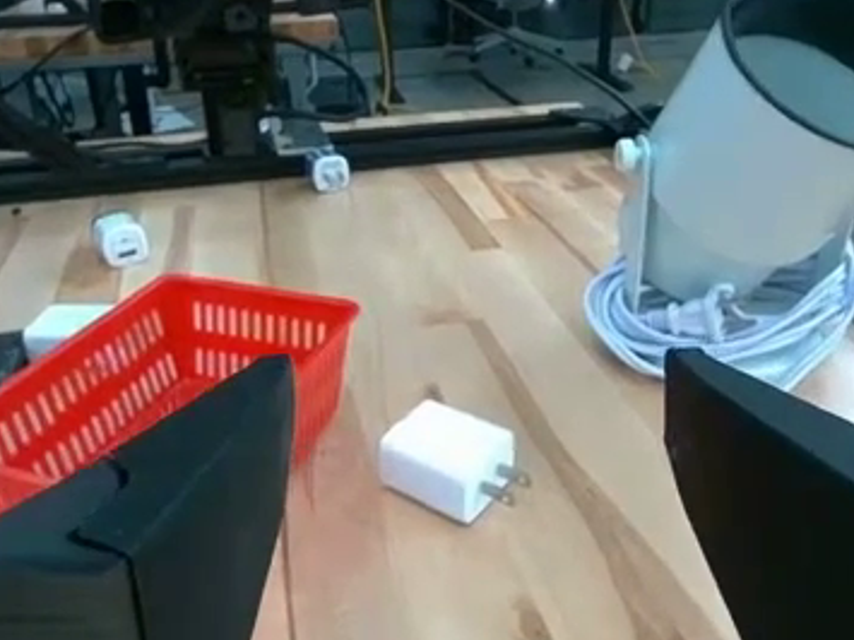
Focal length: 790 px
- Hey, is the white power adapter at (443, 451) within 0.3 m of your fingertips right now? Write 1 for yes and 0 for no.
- 1
